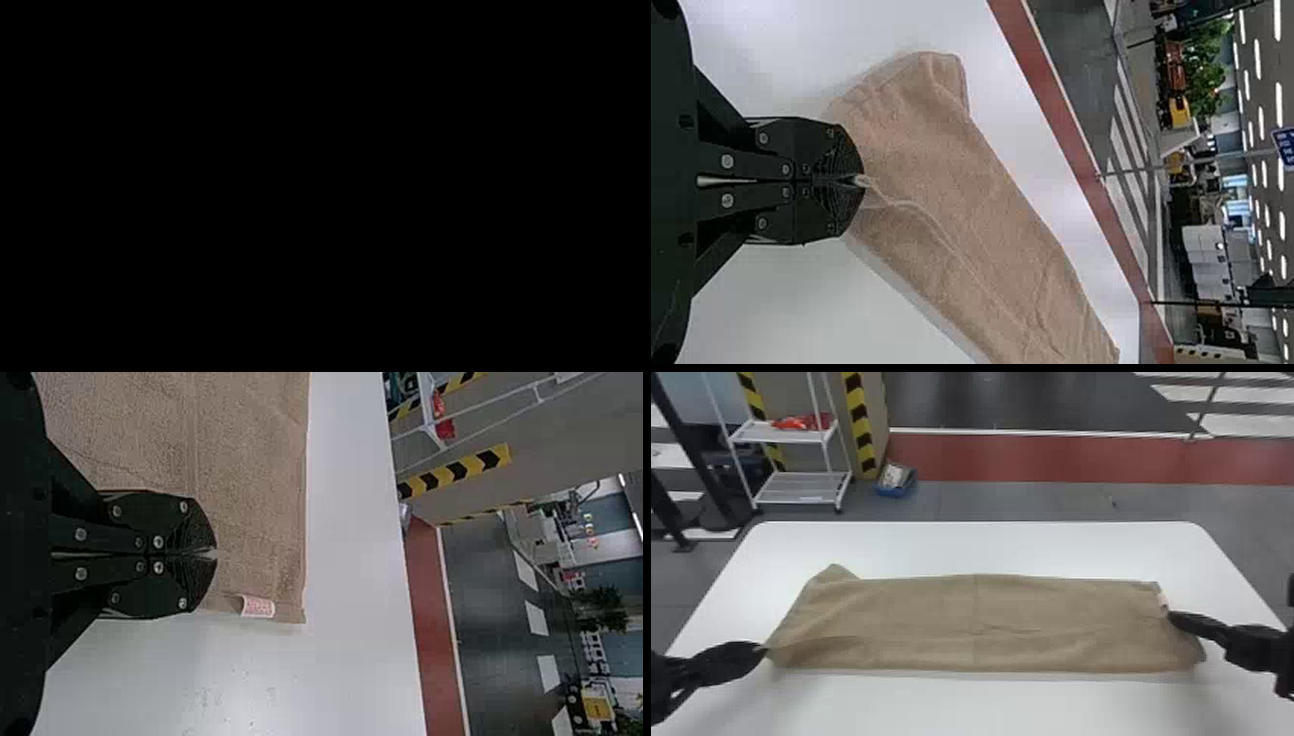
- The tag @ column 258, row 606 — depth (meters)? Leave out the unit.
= 0.25
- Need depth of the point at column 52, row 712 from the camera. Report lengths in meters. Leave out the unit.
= 0.16
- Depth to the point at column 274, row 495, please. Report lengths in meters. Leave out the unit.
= 0.30
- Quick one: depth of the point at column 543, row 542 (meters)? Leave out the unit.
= 7.12
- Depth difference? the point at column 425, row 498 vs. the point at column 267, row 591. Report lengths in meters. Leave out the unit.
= 2.17
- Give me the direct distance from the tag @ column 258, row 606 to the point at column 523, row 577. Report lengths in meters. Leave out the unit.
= 7.05
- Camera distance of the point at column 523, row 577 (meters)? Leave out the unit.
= 6.18
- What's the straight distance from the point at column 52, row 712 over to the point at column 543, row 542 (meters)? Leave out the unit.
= 8.50
